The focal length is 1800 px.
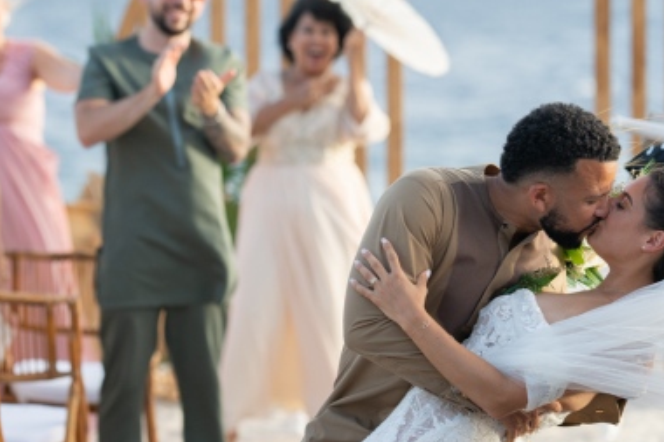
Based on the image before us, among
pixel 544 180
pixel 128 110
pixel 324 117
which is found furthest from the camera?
pixel 324 117

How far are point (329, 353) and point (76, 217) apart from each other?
2.13 metres

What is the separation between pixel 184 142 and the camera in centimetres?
643

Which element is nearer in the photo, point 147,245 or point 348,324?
point 348,324

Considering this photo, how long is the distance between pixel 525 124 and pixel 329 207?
12.5 feet

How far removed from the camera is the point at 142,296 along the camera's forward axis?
6.33 m

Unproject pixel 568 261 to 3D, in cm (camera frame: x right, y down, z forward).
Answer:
(51, 9, 389)

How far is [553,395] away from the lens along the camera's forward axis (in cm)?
352

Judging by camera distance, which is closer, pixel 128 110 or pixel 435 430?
pixel 435 430

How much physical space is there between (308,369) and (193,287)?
1205 mm

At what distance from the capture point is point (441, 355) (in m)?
3.48

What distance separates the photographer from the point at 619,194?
3656mm

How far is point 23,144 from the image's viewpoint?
7.56 metres

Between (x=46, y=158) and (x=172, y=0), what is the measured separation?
1510 millimetres

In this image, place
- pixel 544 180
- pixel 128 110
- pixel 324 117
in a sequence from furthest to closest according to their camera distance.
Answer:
pixel 324 117 → pixel 128 110 → pixel 544 180

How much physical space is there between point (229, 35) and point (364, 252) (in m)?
43.7

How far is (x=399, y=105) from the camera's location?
8367mm

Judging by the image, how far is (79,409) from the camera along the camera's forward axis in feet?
19.5

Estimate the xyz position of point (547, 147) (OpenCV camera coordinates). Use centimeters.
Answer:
(43, -15, 359)

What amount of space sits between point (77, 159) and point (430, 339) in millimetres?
26424

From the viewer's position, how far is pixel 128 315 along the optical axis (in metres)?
6.31

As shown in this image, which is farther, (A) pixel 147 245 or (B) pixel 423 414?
(A) pixel 147 245

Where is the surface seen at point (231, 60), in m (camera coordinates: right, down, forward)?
(-0.37, -0.59, 6.60)
